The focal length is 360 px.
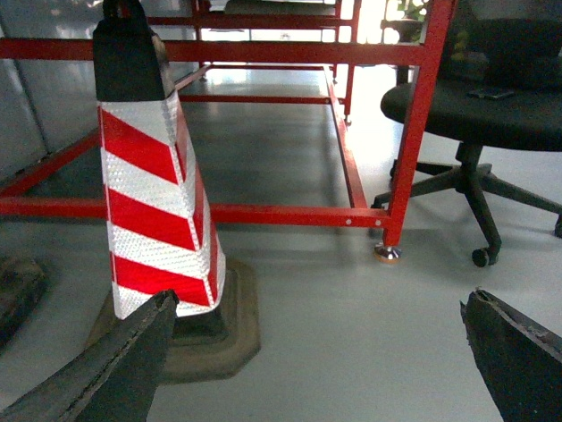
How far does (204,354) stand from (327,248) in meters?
0.501

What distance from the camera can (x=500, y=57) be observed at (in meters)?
1.112

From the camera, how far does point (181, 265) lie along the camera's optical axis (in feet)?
2.198

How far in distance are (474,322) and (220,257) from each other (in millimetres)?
746

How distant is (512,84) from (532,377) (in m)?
1.309

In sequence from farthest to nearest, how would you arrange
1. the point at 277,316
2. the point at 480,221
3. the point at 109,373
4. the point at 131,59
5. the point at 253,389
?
1. the point at 480,221
2. the point at 277,316
3. the point at 253,389
4. the point at 131,59
5. the point at 109,373

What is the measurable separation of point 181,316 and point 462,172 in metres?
0.965

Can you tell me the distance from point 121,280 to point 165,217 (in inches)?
6.15

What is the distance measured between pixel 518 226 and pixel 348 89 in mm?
1258

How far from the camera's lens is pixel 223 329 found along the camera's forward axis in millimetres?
755

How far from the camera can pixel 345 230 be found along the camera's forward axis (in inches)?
45.95

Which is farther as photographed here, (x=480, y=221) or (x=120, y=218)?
(x=480, y=221)

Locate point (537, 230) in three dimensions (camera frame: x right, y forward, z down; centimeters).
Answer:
(84.9, 116.5, 6.4)

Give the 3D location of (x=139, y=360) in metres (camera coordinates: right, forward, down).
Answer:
(-0.031, 0.078, 0.033)

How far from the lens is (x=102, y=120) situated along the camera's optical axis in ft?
1.827

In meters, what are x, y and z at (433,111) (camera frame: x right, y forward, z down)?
(0.384, 0.896, -0.251)

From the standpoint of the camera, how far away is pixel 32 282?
2.842 feet

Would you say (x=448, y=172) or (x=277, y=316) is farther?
(x=448, y=172)

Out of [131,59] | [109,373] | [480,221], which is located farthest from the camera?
[480,221]

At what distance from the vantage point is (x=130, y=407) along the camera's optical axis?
0.076m

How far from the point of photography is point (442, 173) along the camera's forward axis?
1190mm

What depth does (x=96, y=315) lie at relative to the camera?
2.781 feet

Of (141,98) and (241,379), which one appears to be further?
(241,379)
